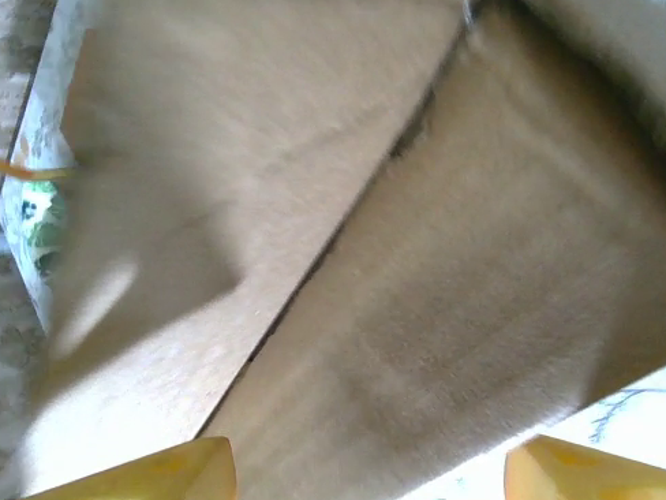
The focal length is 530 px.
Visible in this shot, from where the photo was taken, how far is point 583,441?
24.4 centimetres

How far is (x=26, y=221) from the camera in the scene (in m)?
0.553

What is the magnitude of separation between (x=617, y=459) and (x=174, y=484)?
0.064 metres

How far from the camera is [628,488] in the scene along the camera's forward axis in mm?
68

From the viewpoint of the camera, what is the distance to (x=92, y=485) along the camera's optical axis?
7.5cm

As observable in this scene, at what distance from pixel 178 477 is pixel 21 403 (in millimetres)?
827

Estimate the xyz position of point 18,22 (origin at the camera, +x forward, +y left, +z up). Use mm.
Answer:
(547, 313, 226)

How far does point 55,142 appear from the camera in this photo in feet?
1.962

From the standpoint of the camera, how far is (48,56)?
0.563 meters

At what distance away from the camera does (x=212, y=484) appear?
0.271ft

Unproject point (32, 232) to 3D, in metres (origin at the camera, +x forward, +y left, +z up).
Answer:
(0.556, 0.306, 0.017)

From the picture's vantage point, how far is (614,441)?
0.234 meters

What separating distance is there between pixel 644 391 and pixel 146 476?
0.713 feet

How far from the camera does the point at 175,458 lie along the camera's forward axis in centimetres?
8.4

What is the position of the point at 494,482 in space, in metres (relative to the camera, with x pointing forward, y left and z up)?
(0.283, -0.088, -0.127)
